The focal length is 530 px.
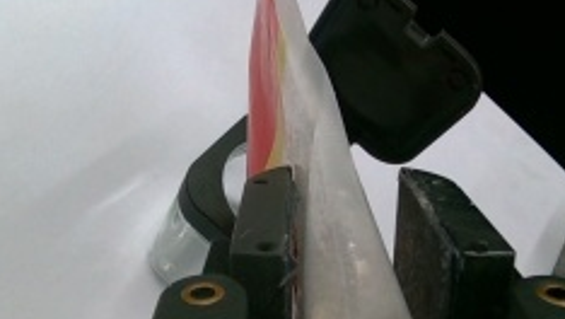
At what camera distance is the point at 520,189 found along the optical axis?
43.5 cm

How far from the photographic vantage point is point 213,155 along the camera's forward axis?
23.0 cm

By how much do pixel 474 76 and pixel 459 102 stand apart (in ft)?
0.04

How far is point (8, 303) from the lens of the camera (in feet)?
0.79

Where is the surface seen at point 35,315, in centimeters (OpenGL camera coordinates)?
(-11.6, -7.3, -24.3)

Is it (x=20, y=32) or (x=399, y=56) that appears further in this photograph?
(x=20, y=32)

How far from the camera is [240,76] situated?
0.38 meters

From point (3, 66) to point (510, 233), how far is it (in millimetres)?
369

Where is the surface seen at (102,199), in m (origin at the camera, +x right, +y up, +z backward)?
(-0.098, -0.022, -0.288)

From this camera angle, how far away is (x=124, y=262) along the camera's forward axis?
274 mm

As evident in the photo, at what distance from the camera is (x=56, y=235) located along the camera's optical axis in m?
0.27

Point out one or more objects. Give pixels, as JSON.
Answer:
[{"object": "bag", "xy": [327, 242]}]

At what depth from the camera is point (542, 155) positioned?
47.3 centimetres

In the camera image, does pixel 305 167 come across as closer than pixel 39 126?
Yes

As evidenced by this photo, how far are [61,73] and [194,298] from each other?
0.28 meters

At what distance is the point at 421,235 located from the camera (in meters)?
0.09

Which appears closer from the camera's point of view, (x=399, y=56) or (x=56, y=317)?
(x=399, y=56)

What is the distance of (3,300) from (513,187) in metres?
0.38
